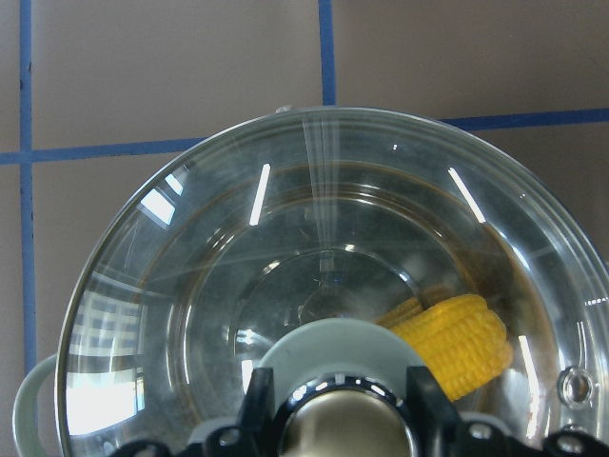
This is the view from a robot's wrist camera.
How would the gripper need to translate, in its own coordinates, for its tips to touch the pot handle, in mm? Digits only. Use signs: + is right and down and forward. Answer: [-147, +46, +47]
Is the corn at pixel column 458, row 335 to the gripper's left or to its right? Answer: right
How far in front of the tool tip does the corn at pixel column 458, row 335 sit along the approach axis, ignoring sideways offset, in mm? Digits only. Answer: 66
